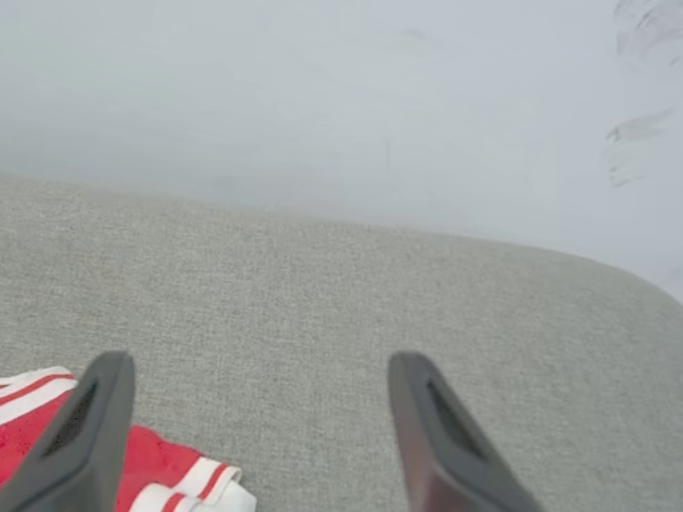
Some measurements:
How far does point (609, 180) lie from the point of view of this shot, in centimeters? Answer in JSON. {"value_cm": 62.9}
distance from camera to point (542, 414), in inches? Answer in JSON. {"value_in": 12.7}
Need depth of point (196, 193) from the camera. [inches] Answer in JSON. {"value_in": 24.3}
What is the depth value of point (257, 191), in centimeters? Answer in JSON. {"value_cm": 61.7}
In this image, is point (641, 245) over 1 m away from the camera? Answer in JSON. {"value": false}
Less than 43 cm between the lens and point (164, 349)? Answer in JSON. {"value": true}
